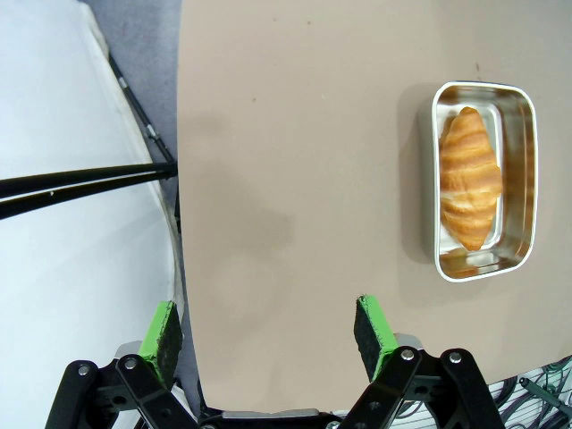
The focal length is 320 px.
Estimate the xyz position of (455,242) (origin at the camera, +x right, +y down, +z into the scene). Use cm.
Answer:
(19.5, 2.3, 32.2)

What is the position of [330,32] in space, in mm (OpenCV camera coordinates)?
(51, -187, 281)

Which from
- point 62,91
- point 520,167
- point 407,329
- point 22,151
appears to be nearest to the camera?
point 520,167

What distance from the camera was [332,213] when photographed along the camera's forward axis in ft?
1.038

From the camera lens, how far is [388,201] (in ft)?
1.030

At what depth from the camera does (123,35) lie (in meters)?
1.043

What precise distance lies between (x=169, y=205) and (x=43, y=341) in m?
0.709

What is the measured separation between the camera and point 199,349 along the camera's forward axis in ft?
1.149

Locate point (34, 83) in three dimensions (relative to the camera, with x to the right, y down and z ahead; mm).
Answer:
(-649, -366, 630)

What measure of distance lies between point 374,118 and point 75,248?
2.191ft

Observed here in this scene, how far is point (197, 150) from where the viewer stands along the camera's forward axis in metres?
0.305

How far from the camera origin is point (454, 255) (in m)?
0.322

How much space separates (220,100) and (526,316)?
1.549ft

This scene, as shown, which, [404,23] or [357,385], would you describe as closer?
[404,23]

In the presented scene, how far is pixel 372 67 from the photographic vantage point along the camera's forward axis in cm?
28.8

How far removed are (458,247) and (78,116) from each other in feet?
3.300

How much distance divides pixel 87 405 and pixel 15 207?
1.162 ft

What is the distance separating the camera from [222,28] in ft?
0.920

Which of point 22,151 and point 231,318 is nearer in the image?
point 231,318

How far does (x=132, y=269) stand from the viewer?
2.754ft

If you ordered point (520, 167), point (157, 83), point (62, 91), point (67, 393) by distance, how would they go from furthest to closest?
point (157, 83) → point (62, 91) → point (520, 167) → point (67, 393)

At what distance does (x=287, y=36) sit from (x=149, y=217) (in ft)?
2.824

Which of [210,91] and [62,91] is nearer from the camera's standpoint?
[210,91]
